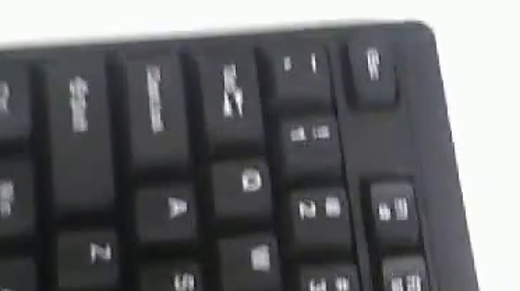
The key @ [78, 135] length?
4.1 cm.

How broad is the key @ [78, 135]?
1.5 cm.

